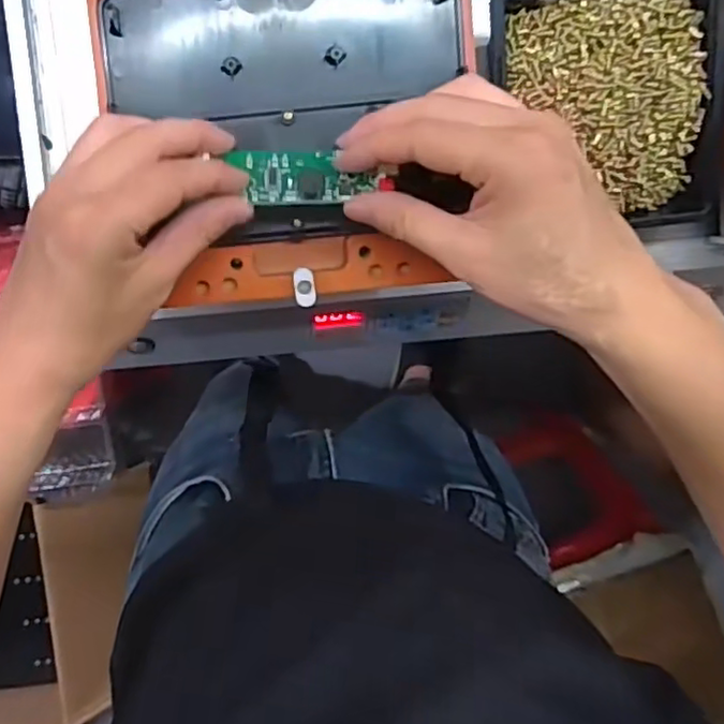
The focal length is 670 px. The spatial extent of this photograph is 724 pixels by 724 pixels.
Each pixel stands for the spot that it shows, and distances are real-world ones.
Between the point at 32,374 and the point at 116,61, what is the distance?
0.172m

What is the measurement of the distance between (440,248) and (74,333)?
16.7cm

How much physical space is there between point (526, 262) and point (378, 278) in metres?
0.094

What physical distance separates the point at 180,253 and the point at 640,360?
204 millimetres

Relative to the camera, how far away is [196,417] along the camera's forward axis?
0.736 metres

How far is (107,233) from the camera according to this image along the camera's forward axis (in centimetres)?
25.7

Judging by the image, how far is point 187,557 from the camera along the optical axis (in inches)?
17.84

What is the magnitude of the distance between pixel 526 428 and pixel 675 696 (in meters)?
0.945

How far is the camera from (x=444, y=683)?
0.970ft

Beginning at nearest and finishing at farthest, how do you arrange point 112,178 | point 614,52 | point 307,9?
point 112,178
point 307,9
point 614,52

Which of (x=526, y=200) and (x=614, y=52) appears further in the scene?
(x=614, y=52)

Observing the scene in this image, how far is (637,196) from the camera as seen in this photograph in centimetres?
40.4

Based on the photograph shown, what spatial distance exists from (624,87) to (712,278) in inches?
6.60

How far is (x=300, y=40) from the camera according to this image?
33.2 cm

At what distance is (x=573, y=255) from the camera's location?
29.2 cm

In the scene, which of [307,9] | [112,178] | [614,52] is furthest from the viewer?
[614,52]

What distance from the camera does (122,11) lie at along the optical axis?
12.28 inches

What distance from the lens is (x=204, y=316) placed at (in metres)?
0.446

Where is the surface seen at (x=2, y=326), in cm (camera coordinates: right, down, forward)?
(-16.6, -1.7, 28.7)

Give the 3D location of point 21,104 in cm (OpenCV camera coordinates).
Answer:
(-21.0, -15.9, 36.7)

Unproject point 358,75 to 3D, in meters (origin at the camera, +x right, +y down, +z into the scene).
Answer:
(-0.003, -0.154, 0.345)
